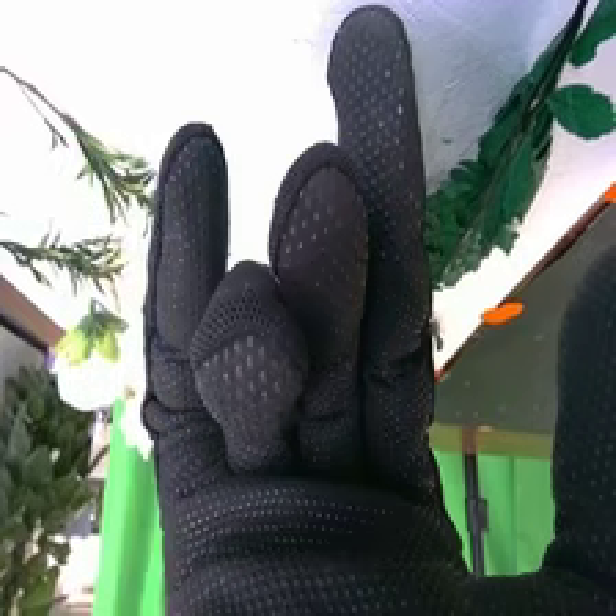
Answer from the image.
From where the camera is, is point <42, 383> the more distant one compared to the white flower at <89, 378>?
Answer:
Yes
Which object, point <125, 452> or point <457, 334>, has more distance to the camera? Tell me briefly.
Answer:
Point <125, 452> is deeper.
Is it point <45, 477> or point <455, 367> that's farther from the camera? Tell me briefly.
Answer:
Looks like point <45, 477>.
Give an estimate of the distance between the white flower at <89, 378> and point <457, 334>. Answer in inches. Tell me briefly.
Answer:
It comes to 9.5in.
